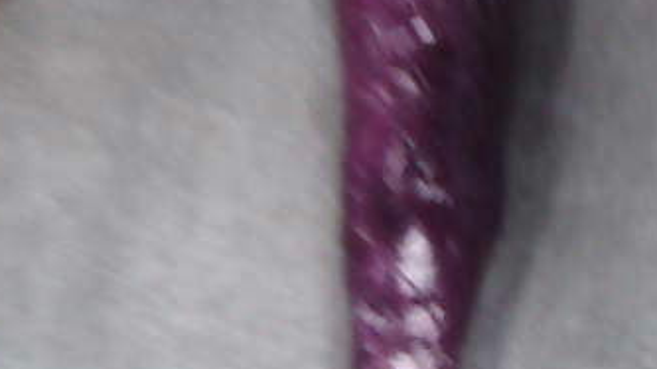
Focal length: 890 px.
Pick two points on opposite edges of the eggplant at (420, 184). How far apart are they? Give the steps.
Physical size ≈ 3.5 cm
Edge pixels: (344, 184), (502, 184)
Apparent size = 502 − 344 = 158 px
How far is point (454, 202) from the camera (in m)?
0.19
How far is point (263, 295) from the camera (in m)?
0.23
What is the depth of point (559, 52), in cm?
20.6
